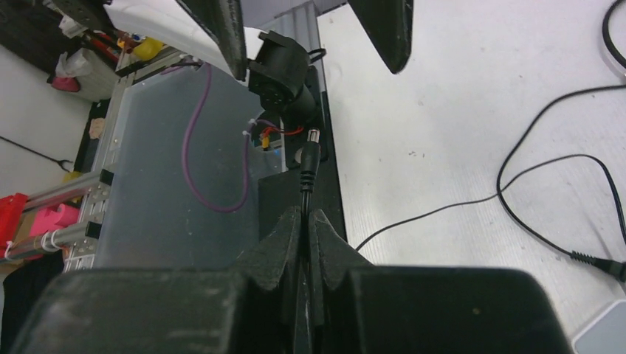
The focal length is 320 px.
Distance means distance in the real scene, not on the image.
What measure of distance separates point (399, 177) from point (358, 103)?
151 millimetres

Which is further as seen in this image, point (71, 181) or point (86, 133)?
point (86, 133)

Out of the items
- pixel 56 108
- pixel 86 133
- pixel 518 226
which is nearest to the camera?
pixel 518 226

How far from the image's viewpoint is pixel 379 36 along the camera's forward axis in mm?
164

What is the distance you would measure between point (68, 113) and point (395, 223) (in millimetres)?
2765

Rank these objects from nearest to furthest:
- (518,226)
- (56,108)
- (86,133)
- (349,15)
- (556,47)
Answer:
(518,226), (556,47), (349,15), (56,108), (86,133)

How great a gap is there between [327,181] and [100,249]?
1.584 ft

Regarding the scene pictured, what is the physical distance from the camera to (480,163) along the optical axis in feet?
1.31

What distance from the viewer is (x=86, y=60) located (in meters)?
2.06

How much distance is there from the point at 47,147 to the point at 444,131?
8.695 ft

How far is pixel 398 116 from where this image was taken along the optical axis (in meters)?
0.48

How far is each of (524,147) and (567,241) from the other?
11.8 cm

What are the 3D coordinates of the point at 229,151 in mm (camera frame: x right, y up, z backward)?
(-149, 46, -587)

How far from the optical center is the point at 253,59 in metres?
0.42

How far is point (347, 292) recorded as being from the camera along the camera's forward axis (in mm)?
41

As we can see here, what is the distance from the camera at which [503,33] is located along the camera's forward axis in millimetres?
463

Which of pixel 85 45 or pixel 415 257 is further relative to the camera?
pixel 85 45

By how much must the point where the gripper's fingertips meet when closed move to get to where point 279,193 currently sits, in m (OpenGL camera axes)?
(-0.046, -0.008, -0.353)

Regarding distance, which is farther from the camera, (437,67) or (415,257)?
(437,67)

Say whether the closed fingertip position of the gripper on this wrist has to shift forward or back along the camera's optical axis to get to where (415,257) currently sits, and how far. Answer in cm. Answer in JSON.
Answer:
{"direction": "forward", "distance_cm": 23.6}

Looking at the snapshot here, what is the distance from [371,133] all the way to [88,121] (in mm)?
2744

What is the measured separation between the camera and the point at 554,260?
1.078 ft

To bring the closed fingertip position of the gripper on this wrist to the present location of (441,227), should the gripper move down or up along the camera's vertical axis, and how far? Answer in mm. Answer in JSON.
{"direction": "down", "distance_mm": 44}

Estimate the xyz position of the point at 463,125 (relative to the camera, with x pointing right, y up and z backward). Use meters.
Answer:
(0.206, 0.068, -0.429)

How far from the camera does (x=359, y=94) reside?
0.52m

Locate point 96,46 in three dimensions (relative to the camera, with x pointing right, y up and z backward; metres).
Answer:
(-1.424, 0.863, -2.103)

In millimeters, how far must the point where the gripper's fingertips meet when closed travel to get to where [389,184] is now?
309
